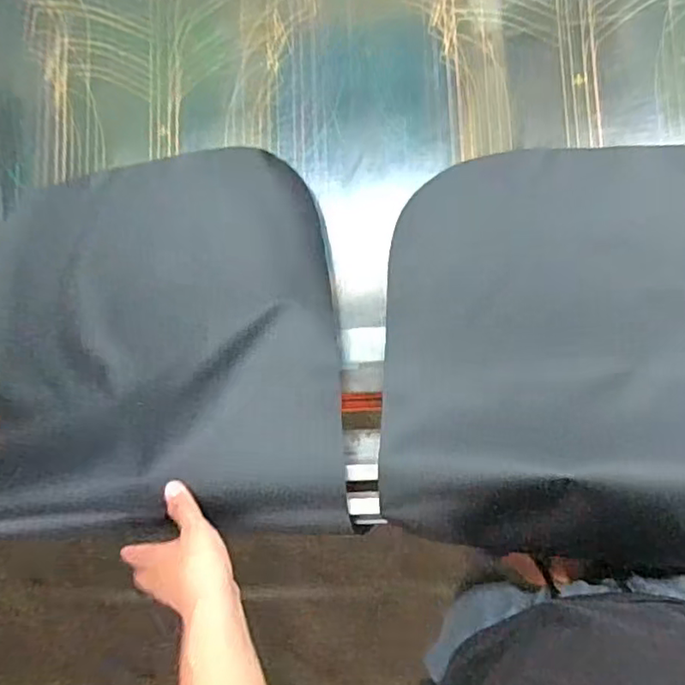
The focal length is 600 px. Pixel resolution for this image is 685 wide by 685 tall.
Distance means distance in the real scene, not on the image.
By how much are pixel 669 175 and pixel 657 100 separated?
0.087 m

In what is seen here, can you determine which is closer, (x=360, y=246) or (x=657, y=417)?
(x=657, y=417)

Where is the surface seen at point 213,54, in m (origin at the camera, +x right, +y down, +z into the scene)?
(-0.148, -0.340, 0.758)

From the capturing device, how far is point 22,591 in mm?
1644

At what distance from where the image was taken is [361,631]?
4.036ft

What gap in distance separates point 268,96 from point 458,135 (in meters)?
0.230

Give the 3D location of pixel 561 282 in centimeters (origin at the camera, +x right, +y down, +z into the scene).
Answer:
(22.9, -6.2, 61.2)

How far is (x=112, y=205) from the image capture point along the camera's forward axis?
762 millimetres

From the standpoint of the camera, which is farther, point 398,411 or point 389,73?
point 389,73

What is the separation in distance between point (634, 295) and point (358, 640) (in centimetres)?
96.1

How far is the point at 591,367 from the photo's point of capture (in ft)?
1.977

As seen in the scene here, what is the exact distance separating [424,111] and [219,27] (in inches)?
10.74

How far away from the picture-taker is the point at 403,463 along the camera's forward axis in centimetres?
61.2

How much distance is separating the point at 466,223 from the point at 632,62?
246 mm

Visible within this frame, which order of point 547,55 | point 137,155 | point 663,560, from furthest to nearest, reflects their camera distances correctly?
point 137,155 → point 547,55 → point 663,560

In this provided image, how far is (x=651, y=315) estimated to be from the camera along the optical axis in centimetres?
58.1

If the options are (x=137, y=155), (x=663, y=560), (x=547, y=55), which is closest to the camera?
(x=663, y=560)

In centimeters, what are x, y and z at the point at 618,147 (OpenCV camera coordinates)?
(29.3, -20.5, 62.3)

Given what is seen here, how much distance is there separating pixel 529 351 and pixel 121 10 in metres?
0.646

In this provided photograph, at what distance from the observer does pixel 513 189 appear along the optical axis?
0.646 m

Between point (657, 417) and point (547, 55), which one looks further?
point (547, 55)

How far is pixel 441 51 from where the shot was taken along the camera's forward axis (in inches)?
27.15

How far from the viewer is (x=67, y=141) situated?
0.802 metres
